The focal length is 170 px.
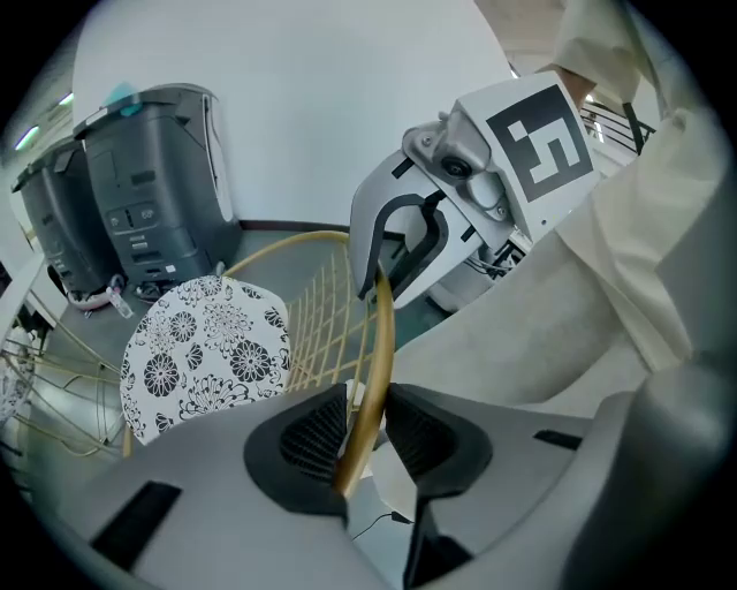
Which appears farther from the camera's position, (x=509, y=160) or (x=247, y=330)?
(x=247, y=330)

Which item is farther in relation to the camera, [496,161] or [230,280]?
[230,280]

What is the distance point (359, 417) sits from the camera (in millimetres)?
96

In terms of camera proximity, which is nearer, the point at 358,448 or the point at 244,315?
the point at 358,448

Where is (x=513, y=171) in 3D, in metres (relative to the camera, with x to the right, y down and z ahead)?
(0.077, -0.067, 0.065)

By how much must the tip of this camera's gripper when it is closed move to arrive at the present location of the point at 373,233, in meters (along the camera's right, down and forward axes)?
(-0.005, -0.098, 0.009)

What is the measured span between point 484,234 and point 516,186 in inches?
1.80

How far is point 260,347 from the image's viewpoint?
32.1cm

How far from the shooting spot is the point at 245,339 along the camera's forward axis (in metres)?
0.319

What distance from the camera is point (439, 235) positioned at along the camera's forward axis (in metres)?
0.120

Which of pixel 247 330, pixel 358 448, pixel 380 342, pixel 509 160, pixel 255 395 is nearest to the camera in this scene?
pixel 509 160

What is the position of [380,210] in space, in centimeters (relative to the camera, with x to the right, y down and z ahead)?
(0.8, -5.8, 11.1)

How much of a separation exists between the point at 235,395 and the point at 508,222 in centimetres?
44.6

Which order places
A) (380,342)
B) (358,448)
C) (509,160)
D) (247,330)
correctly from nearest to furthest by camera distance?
(509,160) < (358,448) < (380,342) < (247,330)

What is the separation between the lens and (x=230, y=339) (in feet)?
1.014

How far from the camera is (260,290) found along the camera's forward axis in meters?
0.390

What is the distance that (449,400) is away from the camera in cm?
7.8

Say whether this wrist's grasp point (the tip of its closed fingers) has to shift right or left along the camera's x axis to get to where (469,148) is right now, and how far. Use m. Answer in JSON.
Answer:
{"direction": "right", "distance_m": 0.042}

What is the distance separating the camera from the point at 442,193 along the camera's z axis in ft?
0.342

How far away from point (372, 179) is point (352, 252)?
0.054 m

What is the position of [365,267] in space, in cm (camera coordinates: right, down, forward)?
(-0.3, -2.1, 13.1)

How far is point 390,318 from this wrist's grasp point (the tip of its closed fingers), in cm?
4.0

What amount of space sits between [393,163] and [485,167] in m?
0.056

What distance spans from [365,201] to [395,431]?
155mm

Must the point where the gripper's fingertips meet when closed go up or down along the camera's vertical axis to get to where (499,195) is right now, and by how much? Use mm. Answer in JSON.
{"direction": "up", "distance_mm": 118}

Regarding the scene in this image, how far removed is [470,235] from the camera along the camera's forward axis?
0.385 ft

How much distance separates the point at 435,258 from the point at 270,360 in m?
0.352
